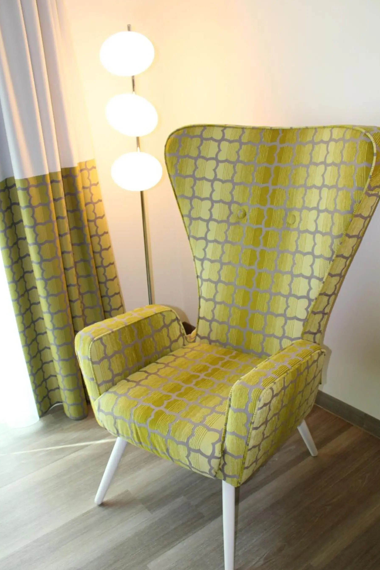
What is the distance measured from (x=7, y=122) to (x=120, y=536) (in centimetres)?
139

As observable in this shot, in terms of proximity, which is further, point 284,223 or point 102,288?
point 102,288

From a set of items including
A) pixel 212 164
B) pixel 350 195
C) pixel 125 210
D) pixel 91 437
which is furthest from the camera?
pixel 125 210

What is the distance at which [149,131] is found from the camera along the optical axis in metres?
1.86

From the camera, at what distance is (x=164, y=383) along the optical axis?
154 cm

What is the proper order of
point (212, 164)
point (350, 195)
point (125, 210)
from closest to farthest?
1. point (350, 195)
2. point (212, 164)
3. point (125, 210)

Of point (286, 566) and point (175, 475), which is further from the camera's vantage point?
point (175, 475)

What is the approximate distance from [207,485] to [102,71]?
5.60ft

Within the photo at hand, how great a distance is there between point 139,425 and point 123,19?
1.74 metres

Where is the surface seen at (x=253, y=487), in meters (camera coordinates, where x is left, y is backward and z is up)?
(-0.21, -1.71, -0.68)

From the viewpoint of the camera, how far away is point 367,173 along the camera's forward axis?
4.51 ft

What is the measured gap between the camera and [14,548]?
5.04ft

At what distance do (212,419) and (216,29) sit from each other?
154 cm

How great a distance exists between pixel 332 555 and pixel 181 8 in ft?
6.93

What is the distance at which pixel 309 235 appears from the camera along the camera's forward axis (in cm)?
153

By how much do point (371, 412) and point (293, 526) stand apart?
0.57 m

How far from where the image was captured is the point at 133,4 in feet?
7.27

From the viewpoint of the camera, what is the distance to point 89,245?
2.05m

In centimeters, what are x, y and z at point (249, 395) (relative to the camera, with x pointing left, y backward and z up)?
(-14, -121, -26)

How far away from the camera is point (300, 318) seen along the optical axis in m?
1.56

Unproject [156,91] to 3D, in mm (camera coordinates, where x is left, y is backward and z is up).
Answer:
(159, -2411, 917)

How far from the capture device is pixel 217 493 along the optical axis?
1697 mm

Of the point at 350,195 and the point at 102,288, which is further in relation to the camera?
the point at 102,288
